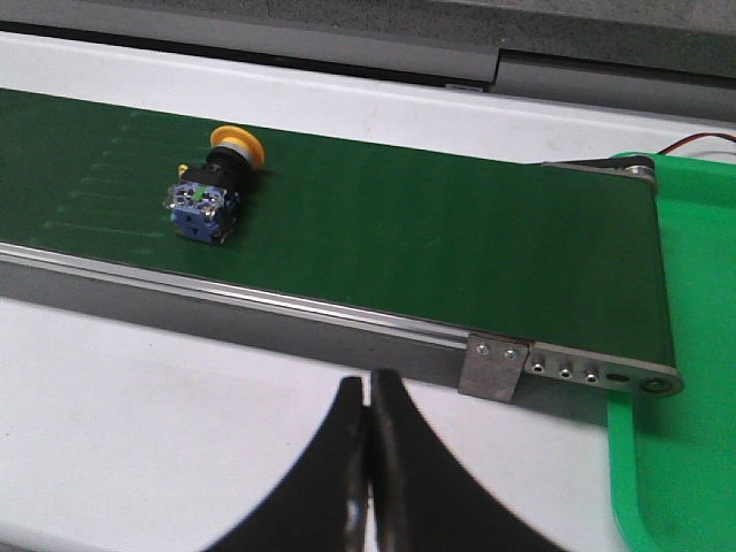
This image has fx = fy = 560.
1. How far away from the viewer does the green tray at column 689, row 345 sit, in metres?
It's roughly 0.386 m from the lens.
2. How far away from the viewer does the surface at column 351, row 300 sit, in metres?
It's roughly 0.330 m from the lens.
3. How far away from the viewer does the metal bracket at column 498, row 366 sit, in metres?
It's roughly 0.328 m from the lens.
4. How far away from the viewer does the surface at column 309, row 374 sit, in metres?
It's roughly 0.375 m from the lens.
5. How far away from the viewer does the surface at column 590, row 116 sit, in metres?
It's roughly 0.542 m from the lens.
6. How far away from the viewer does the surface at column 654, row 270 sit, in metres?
It's roughly 0.340 m from the lens.
